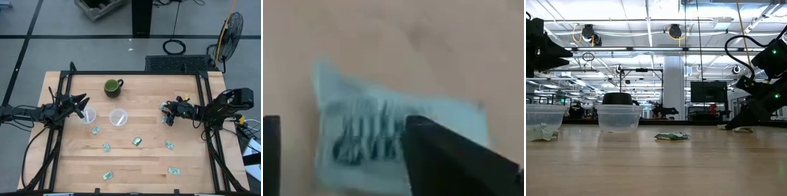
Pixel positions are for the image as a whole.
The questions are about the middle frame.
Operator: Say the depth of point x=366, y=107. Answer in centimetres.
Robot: around 12.6 centimetres
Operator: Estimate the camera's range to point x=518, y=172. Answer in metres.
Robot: around 0.081 metres
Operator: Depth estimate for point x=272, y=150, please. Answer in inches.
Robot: around 3.4 inches
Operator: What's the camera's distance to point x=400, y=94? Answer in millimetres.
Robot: around 141 millimetres
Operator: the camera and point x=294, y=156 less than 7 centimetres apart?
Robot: no
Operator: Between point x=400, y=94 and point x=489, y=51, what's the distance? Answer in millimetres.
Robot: around 41 millimetres
